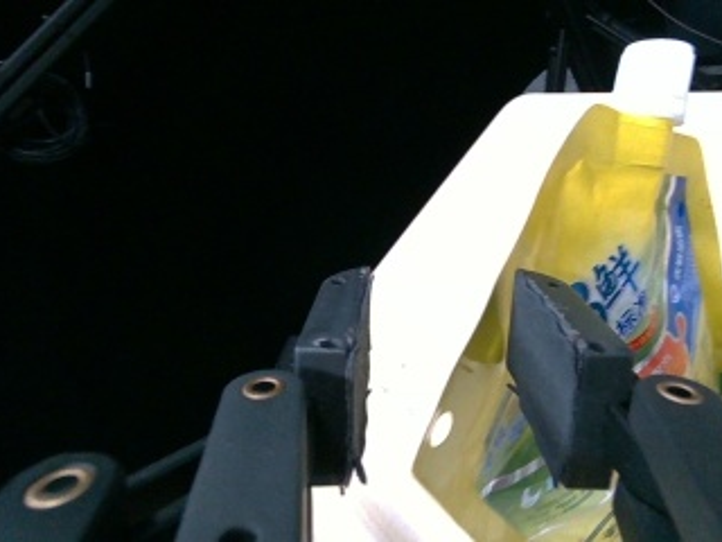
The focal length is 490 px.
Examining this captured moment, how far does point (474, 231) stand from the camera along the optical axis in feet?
1.47

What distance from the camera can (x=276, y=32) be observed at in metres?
0.93

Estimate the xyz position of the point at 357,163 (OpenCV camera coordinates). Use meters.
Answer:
(-0.005, -0.237, 1.087)

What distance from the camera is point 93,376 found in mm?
958

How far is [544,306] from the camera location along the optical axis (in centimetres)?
8.4

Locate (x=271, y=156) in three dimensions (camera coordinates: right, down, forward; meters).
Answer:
(-0.175, -0.227, 0.988)

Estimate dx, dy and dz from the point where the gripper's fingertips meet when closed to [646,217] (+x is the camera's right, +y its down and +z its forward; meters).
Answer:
(0.068, -0.022, 0.027)

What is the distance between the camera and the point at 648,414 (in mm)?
62

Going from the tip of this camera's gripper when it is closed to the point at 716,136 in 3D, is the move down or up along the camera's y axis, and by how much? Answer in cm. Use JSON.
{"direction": "up", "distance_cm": 10.5}

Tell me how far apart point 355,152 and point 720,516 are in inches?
42.13

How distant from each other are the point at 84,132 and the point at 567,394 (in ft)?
3.00

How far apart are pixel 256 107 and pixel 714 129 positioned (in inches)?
30.89

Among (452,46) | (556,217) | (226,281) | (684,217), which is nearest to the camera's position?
(556,217)

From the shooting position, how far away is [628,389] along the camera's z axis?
7.0cm

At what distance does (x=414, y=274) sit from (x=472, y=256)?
0.06 meters

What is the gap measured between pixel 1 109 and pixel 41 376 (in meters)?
0.46

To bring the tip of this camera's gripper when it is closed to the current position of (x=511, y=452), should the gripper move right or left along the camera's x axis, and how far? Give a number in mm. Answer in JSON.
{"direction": "right", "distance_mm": 25}

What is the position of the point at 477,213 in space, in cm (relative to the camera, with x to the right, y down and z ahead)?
(11.1, -5.5, 46.2)

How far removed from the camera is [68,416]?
3.150 ft

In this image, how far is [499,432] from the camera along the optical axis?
0.13 m

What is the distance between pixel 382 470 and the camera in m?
0.36

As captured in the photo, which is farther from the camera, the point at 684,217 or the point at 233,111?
the point at 233,111

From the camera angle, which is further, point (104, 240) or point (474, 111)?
point (474, 111)

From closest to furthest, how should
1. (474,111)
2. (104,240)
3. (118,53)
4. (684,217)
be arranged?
(684,217)
(118,53)
(104,240)
(474,111)

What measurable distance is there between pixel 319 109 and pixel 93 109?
0.40 metres

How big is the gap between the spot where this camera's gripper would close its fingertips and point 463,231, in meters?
0.36

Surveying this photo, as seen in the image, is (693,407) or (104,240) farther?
(104,240)
